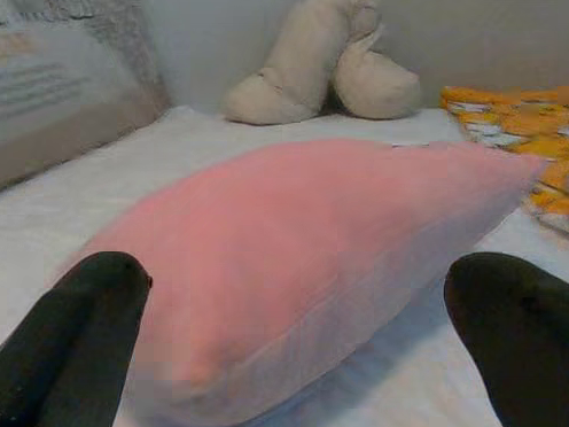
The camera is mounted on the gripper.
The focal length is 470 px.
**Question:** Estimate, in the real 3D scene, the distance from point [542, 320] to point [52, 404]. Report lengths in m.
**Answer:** Roughly 0.073 m.

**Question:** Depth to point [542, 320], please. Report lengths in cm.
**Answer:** 7.5 cm.

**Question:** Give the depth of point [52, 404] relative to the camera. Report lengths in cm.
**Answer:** Estimated at 5.8 cm.

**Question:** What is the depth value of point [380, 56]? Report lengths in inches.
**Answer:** The depth is 44.3 in.

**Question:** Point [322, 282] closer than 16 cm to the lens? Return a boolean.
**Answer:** False

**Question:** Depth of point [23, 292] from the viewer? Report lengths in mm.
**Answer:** 461 mm from the camera.

